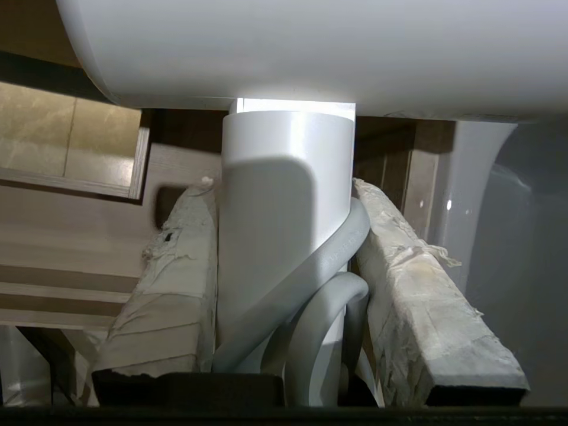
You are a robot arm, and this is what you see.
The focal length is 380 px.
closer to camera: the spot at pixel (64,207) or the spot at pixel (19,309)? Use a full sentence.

Looking at the spot at pixel (64,207) and the spot at pixel (19,309), the camera sits closer to the spot at pixel (19,309).

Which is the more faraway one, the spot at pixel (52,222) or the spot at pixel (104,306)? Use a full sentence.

In terms of distance to the camera, between the spot at pixel (52,222) and the spot at pixel (104,306) the larger belongs to the spot at pixel (52,222).

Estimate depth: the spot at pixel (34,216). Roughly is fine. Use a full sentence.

Seen from the camera, the spot at pixel (34,216) lies at a depth of 0.55 metres.

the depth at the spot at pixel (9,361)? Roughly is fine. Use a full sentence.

The z-distance from the camera to the spot at pixel (9,361) is 0.55 metres.

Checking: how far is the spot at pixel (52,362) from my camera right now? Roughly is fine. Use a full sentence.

The spot at pixel (52,362) is at a depth of 0.59 metres.

